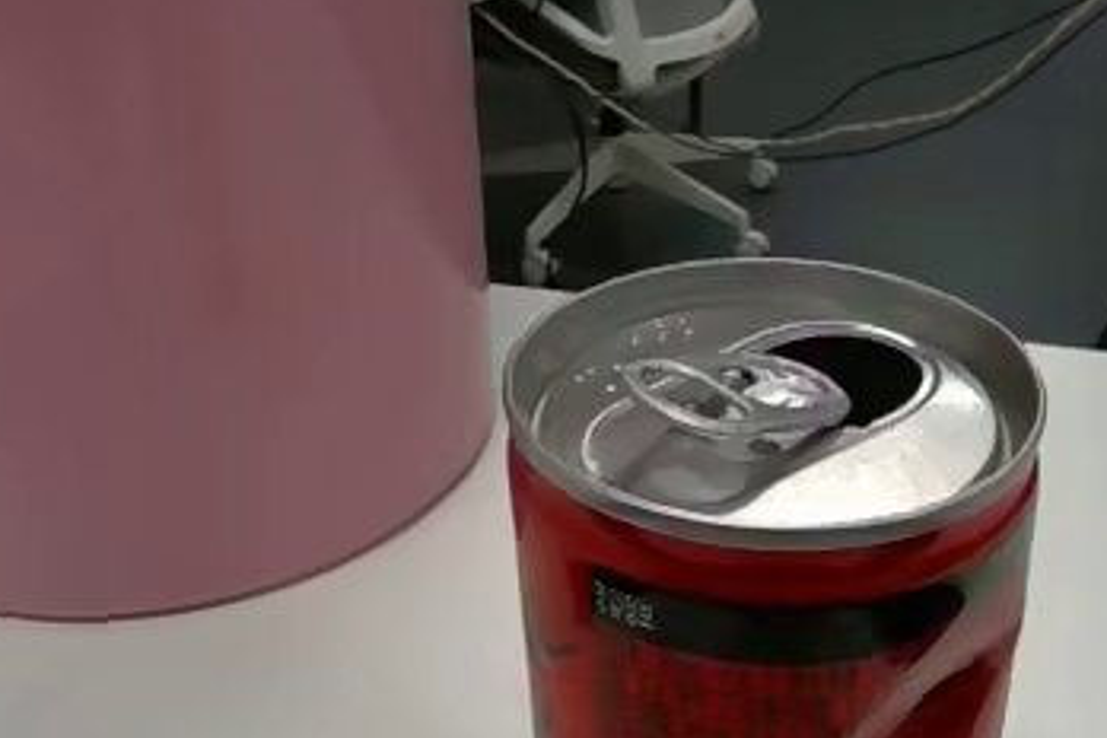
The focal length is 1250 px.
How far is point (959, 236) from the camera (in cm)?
253.7
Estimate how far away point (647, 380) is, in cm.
12.3
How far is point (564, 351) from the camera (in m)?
0.127
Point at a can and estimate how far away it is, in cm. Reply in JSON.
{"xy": [771, 599], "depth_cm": 10.4}
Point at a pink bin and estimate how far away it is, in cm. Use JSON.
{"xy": [192, 217], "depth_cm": 21.1}
